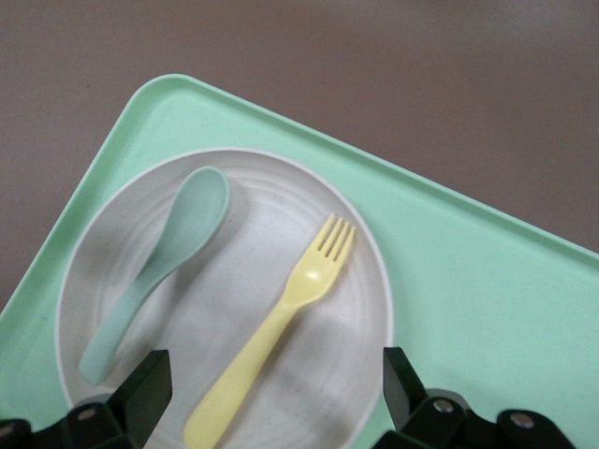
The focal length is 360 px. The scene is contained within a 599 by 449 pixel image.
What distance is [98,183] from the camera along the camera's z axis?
0.253 m

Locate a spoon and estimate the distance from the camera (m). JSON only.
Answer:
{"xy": [178, 242], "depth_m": 0.224}

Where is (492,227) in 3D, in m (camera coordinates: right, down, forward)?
(0.115, 0.001, 0.218)

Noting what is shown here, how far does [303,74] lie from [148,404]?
0.739ft

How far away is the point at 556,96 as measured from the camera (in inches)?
9.13

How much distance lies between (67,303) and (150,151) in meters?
0.115

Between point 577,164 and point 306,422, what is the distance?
227 millimetres

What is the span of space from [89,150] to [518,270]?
0.308m

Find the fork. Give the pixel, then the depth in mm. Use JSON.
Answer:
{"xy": [299, 289], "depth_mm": 215}

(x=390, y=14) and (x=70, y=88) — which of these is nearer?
(x=390, y=14)

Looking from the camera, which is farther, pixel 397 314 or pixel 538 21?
pixel 538 21

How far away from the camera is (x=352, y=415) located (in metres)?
0.192

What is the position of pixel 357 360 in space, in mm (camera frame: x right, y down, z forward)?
(32, 77, 206)

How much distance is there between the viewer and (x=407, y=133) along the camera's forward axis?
0.792 feet

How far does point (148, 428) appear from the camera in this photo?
12.7 centimetres

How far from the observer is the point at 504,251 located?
0.214 m

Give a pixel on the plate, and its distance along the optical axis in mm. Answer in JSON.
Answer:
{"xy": [271, 225], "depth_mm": 237}

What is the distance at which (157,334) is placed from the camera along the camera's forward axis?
0.765ft

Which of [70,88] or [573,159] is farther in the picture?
[70,88]

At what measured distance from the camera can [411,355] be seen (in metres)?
0.211
